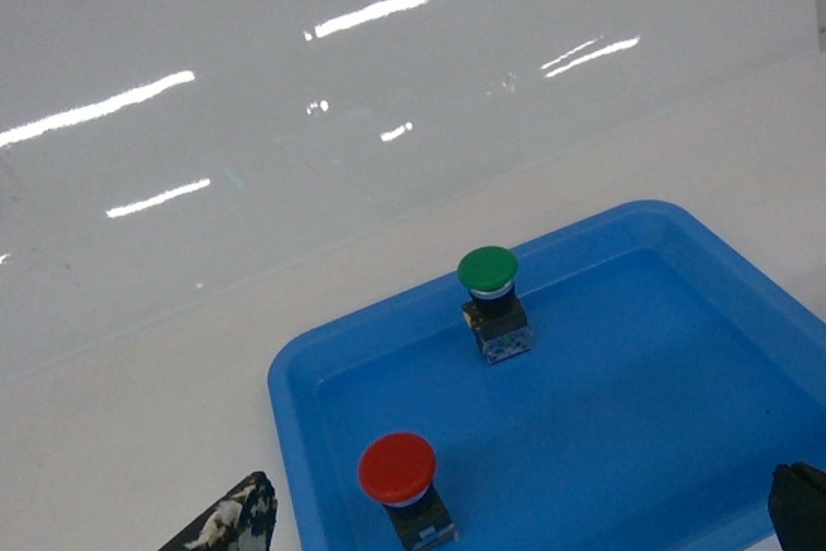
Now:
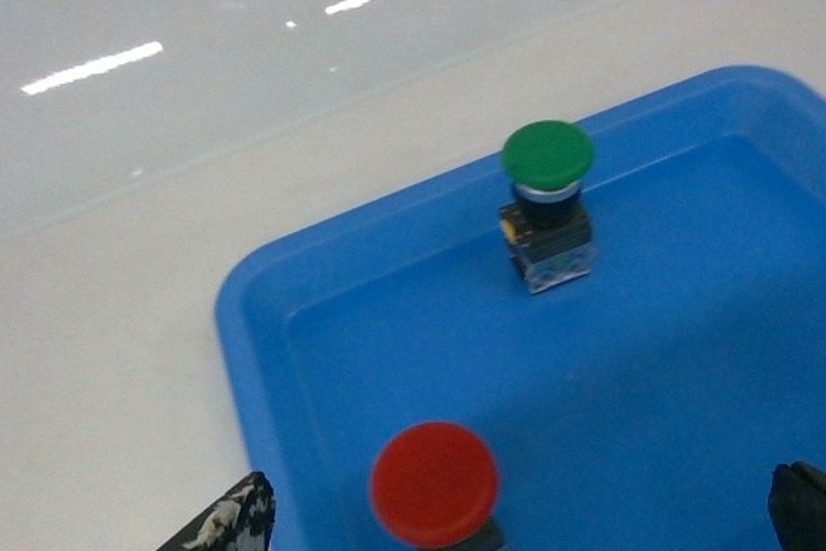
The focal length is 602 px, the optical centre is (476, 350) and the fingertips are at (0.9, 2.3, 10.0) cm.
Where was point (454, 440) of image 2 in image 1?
[411, 441]
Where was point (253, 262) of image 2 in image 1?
[294, 345]
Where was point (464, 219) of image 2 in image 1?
[444, 313]
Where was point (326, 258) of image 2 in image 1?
[346, 341]
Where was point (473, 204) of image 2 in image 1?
[450, 302]
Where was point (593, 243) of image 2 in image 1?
[529, 326]
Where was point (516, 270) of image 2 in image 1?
[479, 347]
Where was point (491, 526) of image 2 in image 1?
[440, 504]
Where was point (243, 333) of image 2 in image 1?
[286, 394]
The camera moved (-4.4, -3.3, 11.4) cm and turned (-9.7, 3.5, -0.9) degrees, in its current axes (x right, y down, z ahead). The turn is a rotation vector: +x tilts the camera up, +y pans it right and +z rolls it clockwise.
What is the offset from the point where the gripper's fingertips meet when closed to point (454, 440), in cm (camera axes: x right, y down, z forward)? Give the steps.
Same point in image 1: (411, 441)
Lens distortion: small
Corrected for the turn = (411, 441) rotated by (9.7, -3.5, 0.9) degrees = (374, 337)
Parallax in y = 337 - 440 = -103 px
Pixels from centre = 337 - 350 = -13 px
Depth = (focal length · move down - pixels from centre · move ahead) / parallax = (602 · (-3.3) - (-13) · 11.4) / (-103) = (-1986.6 - (-148.2)) / (-103) = -1838.4 / (-103) = 17.8 cm
Right of the camera = (x - centre x) · depth / focal length = (454 - 476) · 17.8 / 602 = -0.7 cm
Down from the camera = (y - centre y) · depth / focal length = (440 - 350) · 17.8 / 602 = 2.7 cm
Offset = (right, down, depth) - fingertips = (-0.7, 2.7, 17.8) - (0.9, 2.3, 10.0) = (-1.6, 0.4, 7.8) cm
Between the fingers? no
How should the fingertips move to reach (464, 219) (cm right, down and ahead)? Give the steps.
Same point in image 1: (444, 313)
Lens distortion: small
Corrected for the turn = (444, 313) rotated by (9.7, -3.5, 0.9) degrees = (407, 207)
Parallax in x = 407 - 464 = -57 px
Pixels from centre = 407 - 476 = -69 px
Depth = (focal length · move right - pixels from centre · move ahead) / parallax = (602 · (-4.4) - (-69) · 11.4) / (-57) = (-2648.8 - (-786.6)) / (-57) = -1862.2 / (-57) = 32.7 cm
Right of the camera = (x - centre x) · depth / focal length = (464 - 476) · 32.7 / 602 = -0.7 cm
Down from the camera = (y - centre y) · depth / focal length = (219 - 350) · 32.7 / 602 = -7.1 cm
Offset = (right, down, depth) - fingertips = (-0.7, -7.1, 32.7) - (0.9, 2.3, 10.0) = (-1.6, -9.4, 22.7) cm
Between the fingers? no
